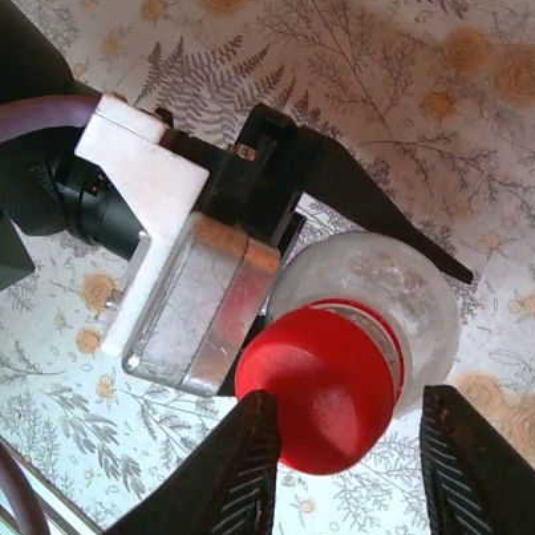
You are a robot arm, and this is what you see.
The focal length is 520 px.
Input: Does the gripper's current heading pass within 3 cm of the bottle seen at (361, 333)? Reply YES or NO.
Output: YES
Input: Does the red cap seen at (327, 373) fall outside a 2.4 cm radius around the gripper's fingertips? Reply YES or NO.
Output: NO
